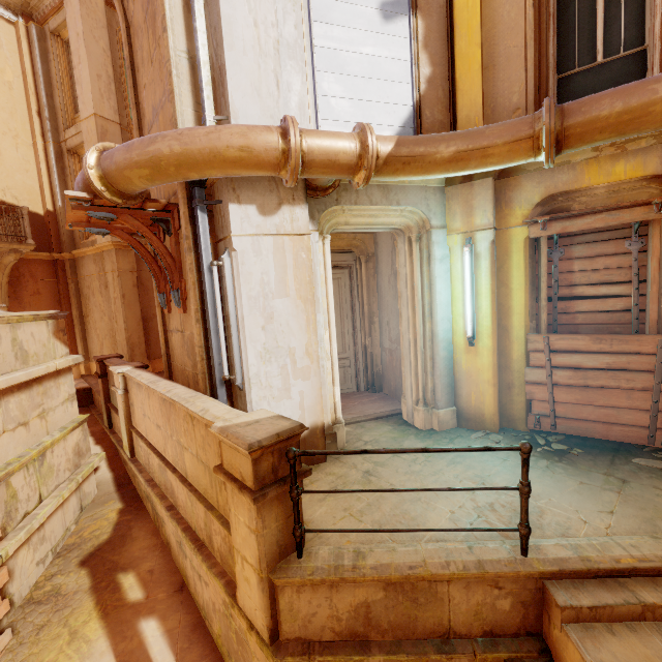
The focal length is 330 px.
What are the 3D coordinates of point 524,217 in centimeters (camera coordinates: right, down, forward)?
(284, -166, 484)

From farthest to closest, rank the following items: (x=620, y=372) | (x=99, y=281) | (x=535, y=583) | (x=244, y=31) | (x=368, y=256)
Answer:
(x=99, y=281) → (x=368, y=256) → (x=620, y=372) → (x=244, y=31) → (x=535, y=583)

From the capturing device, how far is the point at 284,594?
9.25ft

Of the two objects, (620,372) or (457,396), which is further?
(457,396)

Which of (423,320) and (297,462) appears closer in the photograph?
(297,462)

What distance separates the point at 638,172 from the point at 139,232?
6.66 meters

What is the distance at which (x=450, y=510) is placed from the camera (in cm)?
347

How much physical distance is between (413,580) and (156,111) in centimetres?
683

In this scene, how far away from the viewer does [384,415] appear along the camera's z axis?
6168 mm

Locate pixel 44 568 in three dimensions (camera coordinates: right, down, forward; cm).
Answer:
(-457, 379, 529)

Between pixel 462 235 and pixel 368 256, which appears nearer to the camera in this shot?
pixel 462 235

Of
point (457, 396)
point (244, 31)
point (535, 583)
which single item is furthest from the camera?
point (457, 396)

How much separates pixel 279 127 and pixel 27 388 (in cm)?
567

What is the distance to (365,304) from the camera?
7457 millimetres

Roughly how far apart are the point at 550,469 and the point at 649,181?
3.82m

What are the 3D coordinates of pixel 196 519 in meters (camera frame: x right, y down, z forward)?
(-1.74, 2.43, 4.27)

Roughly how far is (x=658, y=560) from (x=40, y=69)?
1888 cm

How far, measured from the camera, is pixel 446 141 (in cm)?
406

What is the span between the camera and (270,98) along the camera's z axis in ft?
13.7

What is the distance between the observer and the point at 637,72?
4.40m

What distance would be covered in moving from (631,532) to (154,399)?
19.5 ft

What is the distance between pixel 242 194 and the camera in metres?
4.06

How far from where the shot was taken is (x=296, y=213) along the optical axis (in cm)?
427
